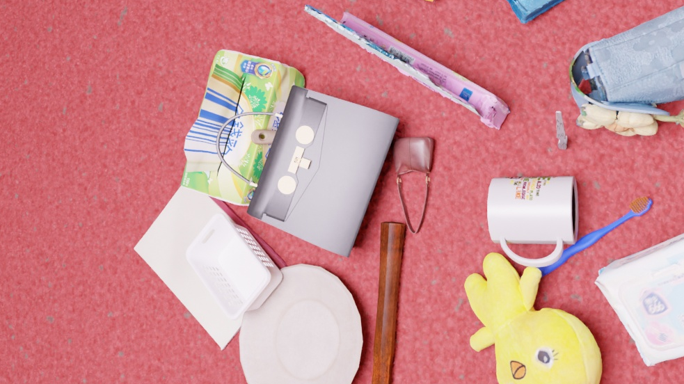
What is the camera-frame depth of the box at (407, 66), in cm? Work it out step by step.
Opposite edges: (308, 5), (501, 125)
Physical span parallel to the image plane ≈ 26.2 cm
Span in pixels = √((501 - 308)² + (125 - 5)²) = 227 px
Focal length ≈ 640 px
Distance from the camera = focal length × physical span / span in pixels = 640 × 26.2 / 227 = 73.9 cm
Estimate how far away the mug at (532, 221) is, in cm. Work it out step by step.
Opposite edges: (487, 221), (578, 221)
Physical span parallel to the image plane ≈ 10.1 cm
Span in pixels = 578 - 487 = 91 px
Distance from the camera = focal length × physical span / span in pixels = 640 × 10.1 / 91 = 71.0 cm
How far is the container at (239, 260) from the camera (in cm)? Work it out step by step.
Opposite edges: (202, 228), (262, 304)
Physical span parallel to the image plane ≈ 12.6 cm
Span in pixels = √((262 - 202)² + (304 - 228)²) = 97 px
Distance from the camera = focal length × physical span / span in pixels = 640 × 12.6 / 97 = 83.1 cm
